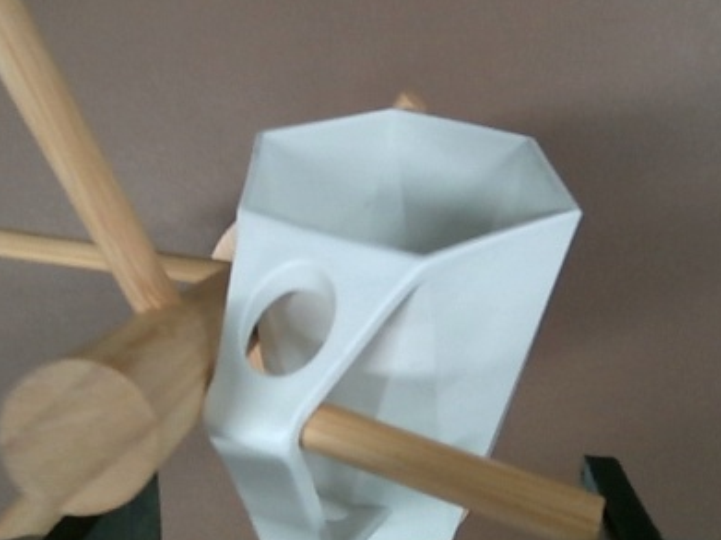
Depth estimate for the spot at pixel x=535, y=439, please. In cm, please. ~40.9 centimeters
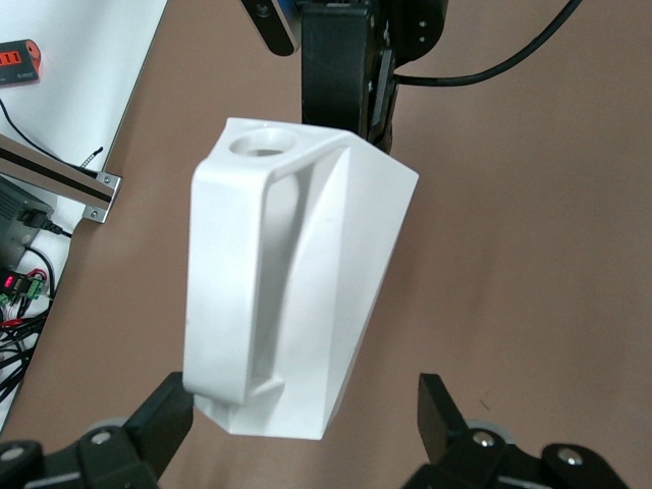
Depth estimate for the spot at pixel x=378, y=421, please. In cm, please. ~57.0 centimeters
